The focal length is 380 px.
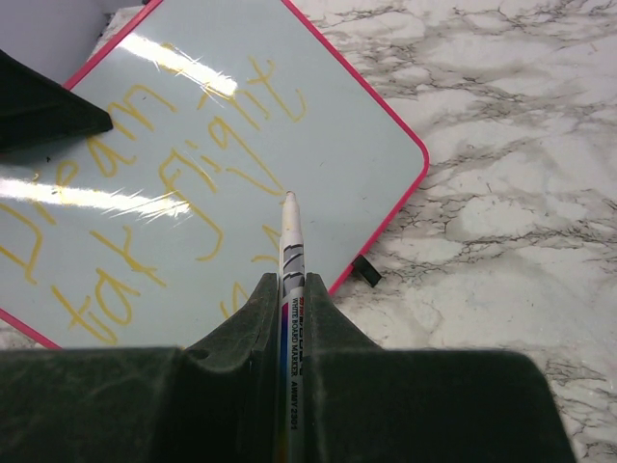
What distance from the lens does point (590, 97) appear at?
14.93 inches

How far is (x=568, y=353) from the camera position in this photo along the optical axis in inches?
11.78

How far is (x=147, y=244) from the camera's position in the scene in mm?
285

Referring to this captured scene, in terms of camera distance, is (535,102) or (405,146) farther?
(535,102)

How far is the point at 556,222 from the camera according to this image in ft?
1.120

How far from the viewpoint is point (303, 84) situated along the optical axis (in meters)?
0.325

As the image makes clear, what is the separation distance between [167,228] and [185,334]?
0.081 m

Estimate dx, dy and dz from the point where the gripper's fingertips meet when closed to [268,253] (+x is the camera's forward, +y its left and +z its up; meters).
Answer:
(0.147, 0.027, 0.004)

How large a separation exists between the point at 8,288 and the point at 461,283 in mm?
364

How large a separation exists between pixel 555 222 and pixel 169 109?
1.154ft

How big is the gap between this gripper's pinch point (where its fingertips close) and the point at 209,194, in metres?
0.175

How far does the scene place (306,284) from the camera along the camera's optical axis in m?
0.129

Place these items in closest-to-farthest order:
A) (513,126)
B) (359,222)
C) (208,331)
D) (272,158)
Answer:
(208,331) → (272,158) → (359,222) → (513,126)

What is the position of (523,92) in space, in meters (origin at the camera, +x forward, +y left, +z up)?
(0.404, -0.230, 0.153)

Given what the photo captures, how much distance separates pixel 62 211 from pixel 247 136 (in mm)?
152

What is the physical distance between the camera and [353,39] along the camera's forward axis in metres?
0.514

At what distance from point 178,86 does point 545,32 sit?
40.9 cm

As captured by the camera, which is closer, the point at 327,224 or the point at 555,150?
the point at 327,224

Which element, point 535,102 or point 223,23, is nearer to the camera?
point 223,23

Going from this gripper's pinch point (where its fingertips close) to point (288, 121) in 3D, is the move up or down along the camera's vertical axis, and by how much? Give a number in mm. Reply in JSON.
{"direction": "up", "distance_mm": 114}

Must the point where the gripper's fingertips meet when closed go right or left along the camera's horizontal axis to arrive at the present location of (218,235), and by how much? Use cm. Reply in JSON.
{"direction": "left", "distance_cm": 6.6}

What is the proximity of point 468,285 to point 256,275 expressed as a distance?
0.192 m

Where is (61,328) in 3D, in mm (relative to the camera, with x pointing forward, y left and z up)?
(271, 181, -69)

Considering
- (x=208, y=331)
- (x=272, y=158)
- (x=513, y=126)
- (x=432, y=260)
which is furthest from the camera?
(x=513, y=126)

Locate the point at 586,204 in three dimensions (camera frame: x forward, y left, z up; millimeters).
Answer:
(339, -250, 26)

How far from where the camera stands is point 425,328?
0.339 metres

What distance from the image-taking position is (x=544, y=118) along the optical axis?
0.385 metres
